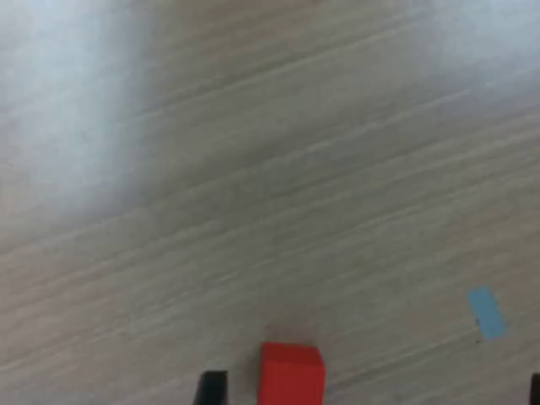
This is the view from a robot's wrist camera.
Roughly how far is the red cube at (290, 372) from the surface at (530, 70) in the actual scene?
169 millimeters
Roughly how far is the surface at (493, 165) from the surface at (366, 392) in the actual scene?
117 millimeters
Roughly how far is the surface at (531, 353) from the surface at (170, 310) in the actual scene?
165 millimeters
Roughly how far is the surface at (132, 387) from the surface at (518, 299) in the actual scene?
177 millimeters
